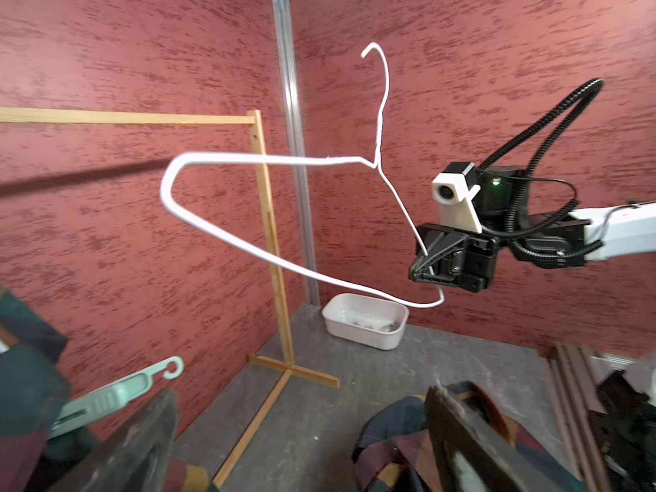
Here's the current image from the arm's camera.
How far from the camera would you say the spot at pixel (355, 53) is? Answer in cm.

About 77.9 centimeters

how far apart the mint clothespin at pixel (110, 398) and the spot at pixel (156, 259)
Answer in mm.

About 439 millimeters

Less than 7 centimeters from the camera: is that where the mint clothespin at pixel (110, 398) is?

No

